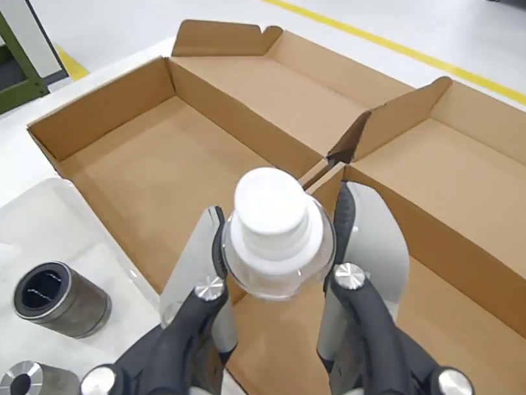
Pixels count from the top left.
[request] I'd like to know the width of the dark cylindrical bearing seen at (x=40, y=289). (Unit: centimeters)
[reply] 5.3 cm wide.
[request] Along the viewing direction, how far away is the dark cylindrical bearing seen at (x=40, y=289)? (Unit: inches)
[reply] Estimated at 10.7 in.
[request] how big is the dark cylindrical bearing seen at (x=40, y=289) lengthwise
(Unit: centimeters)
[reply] About 8.1 cm.
